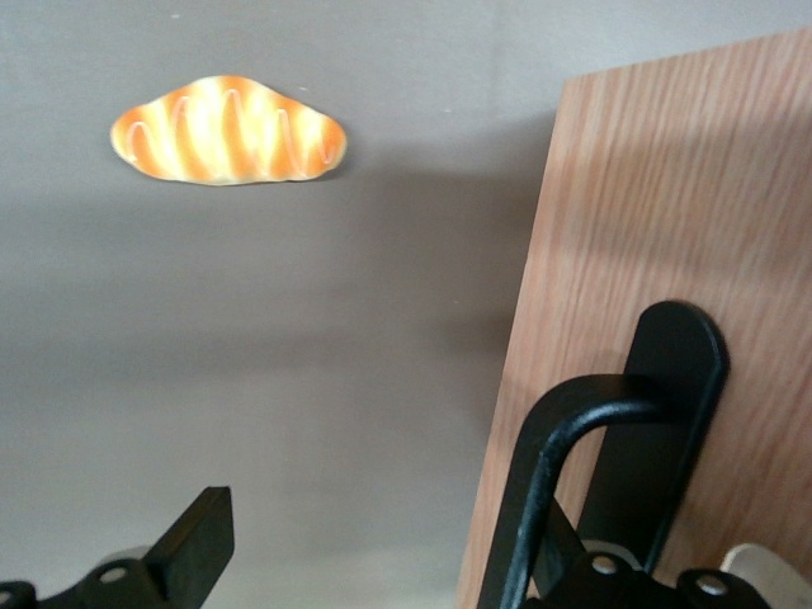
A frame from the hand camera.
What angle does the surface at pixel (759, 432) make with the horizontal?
83°
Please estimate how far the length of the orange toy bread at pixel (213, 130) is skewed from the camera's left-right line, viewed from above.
1°
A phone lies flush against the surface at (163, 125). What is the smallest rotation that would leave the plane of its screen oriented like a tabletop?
19°
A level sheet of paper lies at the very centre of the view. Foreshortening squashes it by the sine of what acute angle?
69°
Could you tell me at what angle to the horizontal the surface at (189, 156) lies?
17°
